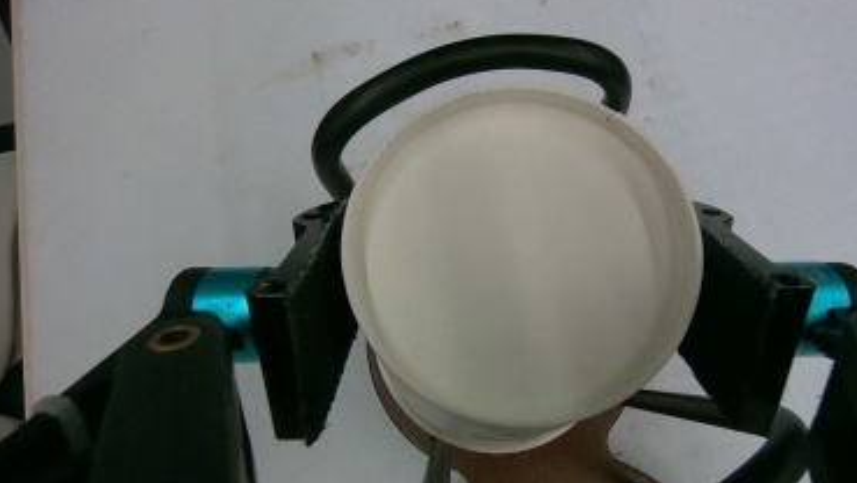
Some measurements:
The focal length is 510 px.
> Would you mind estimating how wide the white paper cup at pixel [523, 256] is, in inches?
2.0 inches.
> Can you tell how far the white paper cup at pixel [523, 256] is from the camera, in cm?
7.5 centimeters.
